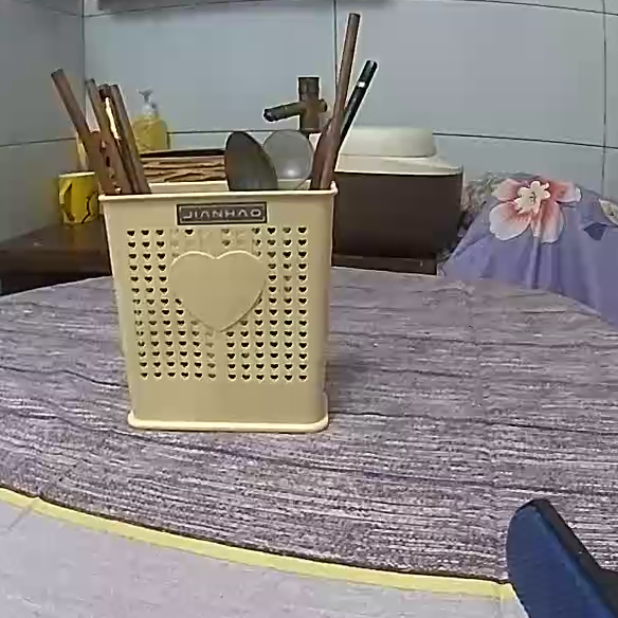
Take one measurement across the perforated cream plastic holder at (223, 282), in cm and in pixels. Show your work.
Physical size ~ 12.9 cm
Edge pixels: (117, 312), (327, 310)
Size in pixels = sqrt((327 - 117)**2 + (312 - 310)**2) = 210 px
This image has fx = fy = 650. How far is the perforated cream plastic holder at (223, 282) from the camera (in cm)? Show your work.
Distance from the camera = focal length * physical size / size in pixels = 650 * 12.9 / 210 = 39.9 cm
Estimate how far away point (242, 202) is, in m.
0.37
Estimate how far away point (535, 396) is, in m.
0.44
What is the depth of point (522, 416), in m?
0.41
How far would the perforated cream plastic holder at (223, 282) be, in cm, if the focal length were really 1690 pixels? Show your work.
Distance from the camera = focal length * physical size / size in pixels = 1690 * 12.9 / 210 = 103.8 cm
